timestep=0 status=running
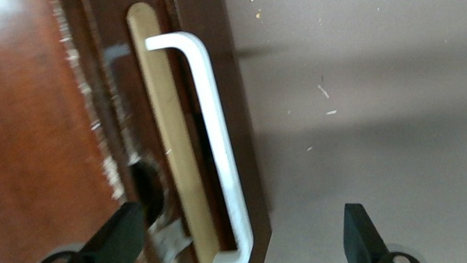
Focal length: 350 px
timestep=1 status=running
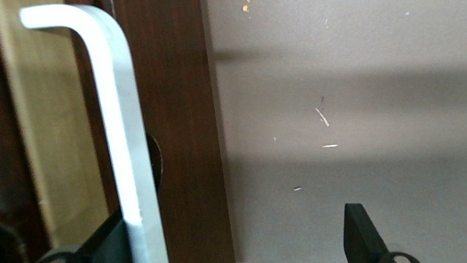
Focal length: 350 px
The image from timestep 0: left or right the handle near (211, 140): Left
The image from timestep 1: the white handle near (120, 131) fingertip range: 7.5 cm
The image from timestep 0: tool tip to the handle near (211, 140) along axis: 4.5 cm
